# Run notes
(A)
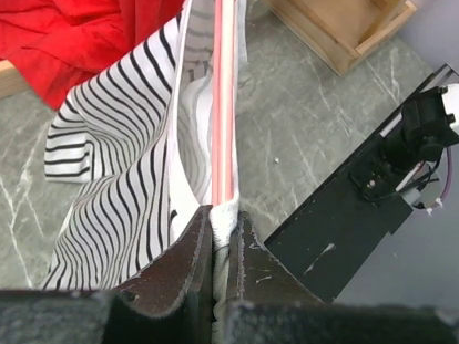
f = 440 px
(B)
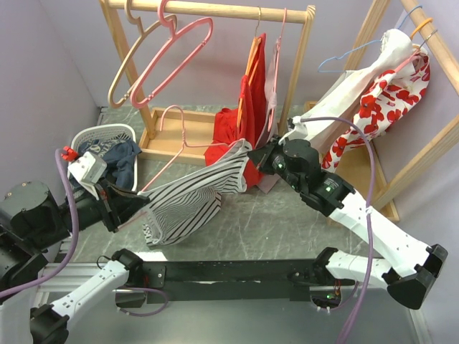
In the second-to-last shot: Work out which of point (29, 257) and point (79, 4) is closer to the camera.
Point (29, 257)
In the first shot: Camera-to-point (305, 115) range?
70.9 centimeters
